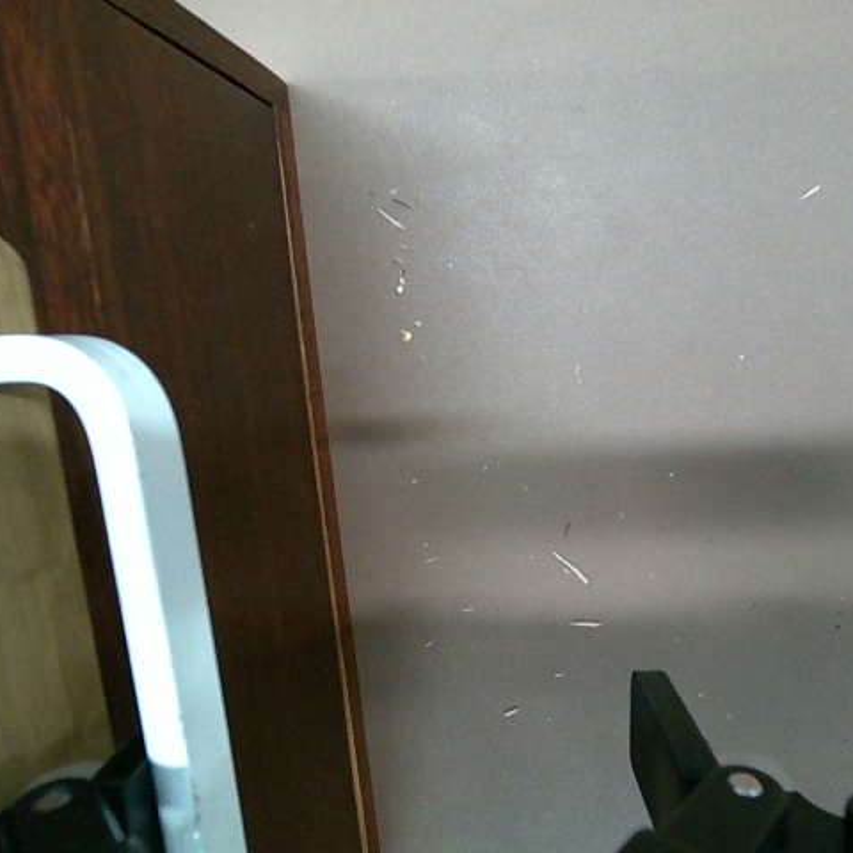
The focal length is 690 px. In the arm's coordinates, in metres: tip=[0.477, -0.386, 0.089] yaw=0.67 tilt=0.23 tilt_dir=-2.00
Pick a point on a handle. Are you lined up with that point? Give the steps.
Handle: at (132, 535)
Where the gripper would land: (499, 556)
Error right in the picture ~ -0.033 m
Error up in the picture ~ 0.057 m
Picture right, in the arm's axes = (cos(yaw), sin(yaw)) = (cos(0.67), sin(0.67)) = (0.784, 0.621)
Picture up, in the arm's axes = (-sin(yaw), cos(yaw)) = (-0.621, 0.784)
Move = error right * picture right + error up * picture up = -0.033 * (0.784, 0.621) + 0.057 * (-0.621, 0.784) = (-0.061, 0.024) m
Target = tip + move = (0.477, -0.386) + (-0.061, 0.024) = (0.416, -0.362) m
Distance to move = sqrt((-0.061)**2 + 0.024**2) = 0.066 m
Lined up (within 0.02 m)? 0.066 >= 0.02, so no
